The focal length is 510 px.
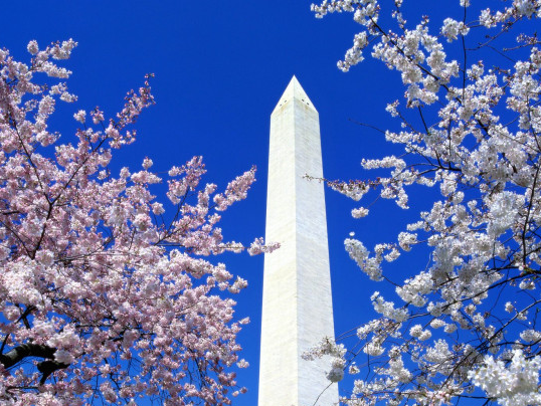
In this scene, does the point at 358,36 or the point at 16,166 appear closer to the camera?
the point at 358,36

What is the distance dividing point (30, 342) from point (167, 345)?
1397mm

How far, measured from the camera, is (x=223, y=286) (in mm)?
6027

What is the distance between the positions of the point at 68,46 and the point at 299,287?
7.23 m

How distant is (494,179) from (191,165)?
341 centimetres

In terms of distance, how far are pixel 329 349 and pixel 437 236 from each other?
57.2 inches

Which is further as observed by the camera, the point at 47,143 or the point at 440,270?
the point at 47,143

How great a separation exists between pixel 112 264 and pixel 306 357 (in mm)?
2163

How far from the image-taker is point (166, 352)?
5.58 m

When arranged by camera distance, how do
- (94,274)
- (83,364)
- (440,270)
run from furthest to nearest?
(83,364), (94,274), (440,270)

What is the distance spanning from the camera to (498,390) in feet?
7.08

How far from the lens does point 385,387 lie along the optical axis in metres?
4.70

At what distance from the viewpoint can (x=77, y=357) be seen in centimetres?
486

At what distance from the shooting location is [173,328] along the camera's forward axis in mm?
5395

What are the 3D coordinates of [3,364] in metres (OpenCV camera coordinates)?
(-2.30, 1.39, 4.41)

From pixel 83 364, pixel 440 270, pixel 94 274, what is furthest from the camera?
pixel 83 364

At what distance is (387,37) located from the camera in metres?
3.73

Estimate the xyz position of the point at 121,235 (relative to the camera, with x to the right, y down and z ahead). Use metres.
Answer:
(-1.50, 0.33, 5.13)

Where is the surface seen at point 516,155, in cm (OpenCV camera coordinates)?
(161, -31, 328)

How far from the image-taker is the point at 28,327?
4.75 metres

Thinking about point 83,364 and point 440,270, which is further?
point 83,364

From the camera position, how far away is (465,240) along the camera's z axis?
12.6 feet

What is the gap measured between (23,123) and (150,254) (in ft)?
5.43
